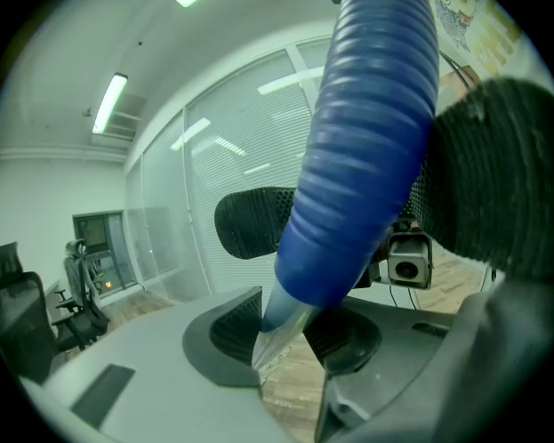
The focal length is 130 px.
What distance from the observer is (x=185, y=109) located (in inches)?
42.55

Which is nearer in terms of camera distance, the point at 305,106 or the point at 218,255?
the point at 305,106

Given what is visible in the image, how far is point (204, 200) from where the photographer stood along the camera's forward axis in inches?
43.06

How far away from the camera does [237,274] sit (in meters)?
1.066

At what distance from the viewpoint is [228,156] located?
95.9cm

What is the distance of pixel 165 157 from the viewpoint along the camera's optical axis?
4.145 ft

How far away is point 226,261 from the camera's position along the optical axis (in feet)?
3.584

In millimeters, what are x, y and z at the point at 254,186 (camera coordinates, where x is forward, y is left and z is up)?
(916, 155, 246)

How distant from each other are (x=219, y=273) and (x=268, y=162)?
1039 millimetres

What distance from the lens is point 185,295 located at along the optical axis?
4.773 feet

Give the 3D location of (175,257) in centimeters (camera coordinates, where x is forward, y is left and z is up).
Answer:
(138.5, 123.0, -43.7)

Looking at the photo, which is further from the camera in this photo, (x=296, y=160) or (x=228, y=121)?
(x=228, y=121)

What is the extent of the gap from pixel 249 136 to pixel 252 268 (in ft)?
3.265

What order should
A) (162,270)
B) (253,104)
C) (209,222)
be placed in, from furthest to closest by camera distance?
(162,270)
(209,222)
(253,104)

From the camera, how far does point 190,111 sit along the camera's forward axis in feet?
3.501

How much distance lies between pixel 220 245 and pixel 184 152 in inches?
40.14

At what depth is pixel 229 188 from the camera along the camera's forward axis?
3.241ft

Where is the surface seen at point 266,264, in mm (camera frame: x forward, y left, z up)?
(957, 78, -317)

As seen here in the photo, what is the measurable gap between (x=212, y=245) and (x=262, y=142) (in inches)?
36.55

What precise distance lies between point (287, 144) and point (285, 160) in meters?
0.109

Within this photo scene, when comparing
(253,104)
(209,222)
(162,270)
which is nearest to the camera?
(253,104)

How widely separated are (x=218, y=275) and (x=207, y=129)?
135.2 cm

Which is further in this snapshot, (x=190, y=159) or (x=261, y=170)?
(x=190, y=159)
